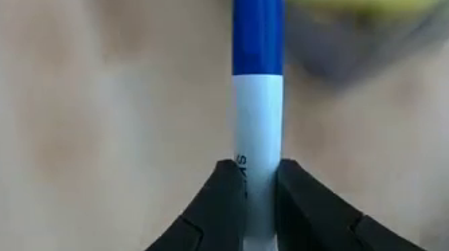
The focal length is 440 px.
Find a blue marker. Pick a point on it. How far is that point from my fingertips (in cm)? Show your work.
Where the fingertips would meet: at (265, 186), depth ≈ 10.9 cm
Blue marker: at (257, 12), depth ≈ 9.8 cm
Forward = object depth - fingertip depth = 9.8 - 10.9 = -1.1 cm
Right of the fingertips ≈ -0.3 cm
Down from the fingertips ≈ -4.1 cm
Total distance = √(forward² + right² + down²) = √((-1.1)² + (-0.3)² + (-4.1)²) = 4.3 cm
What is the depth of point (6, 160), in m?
0.226
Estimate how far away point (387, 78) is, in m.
0.250
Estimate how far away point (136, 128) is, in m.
0.235
